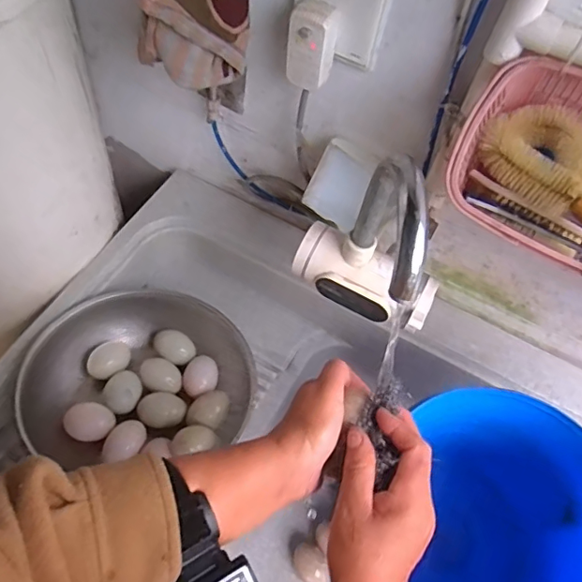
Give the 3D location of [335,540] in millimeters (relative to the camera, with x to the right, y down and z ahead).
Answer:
(31, 174, 365)

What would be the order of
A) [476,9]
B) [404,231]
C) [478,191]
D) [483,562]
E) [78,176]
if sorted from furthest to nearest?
[483,562], [78,176], [478,191], [476,9], [404,231]

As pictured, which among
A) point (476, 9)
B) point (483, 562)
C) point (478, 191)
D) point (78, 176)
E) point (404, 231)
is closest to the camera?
point (404, 231)

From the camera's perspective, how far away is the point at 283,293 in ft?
2.704

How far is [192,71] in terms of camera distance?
500mm

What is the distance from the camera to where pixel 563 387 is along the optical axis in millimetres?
694

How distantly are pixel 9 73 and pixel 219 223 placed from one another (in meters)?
0.372

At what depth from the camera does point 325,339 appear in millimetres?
823

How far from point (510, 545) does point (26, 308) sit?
70.3 centimetres

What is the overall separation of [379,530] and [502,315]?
1.455 ft

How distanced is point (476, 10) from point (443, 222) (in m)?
0.257

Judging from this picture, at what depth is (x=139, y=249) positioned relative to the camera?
0.751 metres

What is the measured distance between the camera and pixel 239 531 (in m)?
0.365

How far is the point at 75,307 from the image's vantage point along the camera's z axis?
68.3 centimetres

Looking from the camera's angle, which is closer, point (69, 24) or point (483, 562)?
point (69, 24)

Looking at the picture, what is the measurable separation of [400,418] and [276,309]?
42.7 cm

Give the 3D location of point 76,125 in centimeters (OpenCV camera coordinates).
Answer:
(-23.7, -18.3, 57.9)

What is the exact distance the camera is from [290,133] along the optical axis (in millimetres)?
651

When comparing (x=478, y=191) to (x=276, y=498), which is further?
(x=478, y=191)

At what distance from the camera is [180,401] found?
67.5 centimetres

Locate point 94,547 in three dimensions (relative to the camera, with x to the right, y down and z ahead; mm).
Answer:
(-117, 152, 311)

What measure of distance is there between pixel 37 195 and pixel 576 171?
0.539 metres

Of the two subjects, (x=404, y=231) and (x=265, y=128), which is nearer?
(x=404, y=231)
